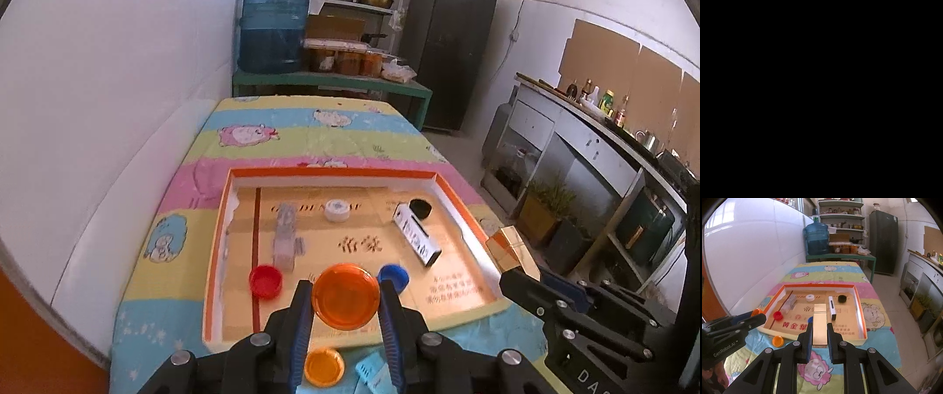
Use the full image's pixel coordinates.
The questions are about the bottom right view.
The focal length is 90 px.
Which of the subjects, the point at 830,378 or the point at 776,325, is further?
the point at 776,325

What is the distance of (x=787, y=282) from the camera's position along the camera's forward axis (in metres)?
0.476

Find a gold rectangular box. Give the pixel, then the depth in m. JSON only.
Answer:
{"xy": [820, 326], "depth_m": 0.114}

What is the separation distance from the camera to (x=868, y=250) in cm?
87.1

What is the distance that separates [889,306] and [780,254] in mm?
1307

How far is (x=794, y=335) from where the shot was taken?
19.5cm

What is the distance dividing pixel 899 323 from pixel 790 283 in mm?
1141

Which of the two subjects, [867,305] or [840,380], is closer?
[840,380]

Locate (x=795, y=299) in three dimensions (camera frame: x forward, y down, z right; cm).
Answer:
(32.5, -0.7, -9.2)

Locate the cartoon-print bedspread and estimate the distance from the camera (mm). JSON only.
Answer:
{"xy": [837, 271], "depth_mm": 535}

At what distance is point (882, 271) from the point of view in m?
1.697

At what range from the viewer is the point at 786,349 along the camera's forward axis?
6.4 cm

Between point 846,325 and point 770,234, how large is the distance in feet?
1.876

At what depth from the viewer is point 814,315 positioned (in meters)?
0.122

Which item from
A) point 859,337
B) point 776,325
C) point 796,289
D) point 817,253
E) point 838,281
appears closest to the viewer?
point 859,337

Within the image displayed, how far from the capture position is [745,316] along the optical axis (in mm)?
126

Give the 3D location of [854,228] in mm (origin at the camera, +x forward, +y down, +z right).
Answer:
(1440, -1565, 721)

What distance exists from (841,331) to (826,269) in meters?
0.453

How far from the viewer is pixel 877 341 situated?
0.187m
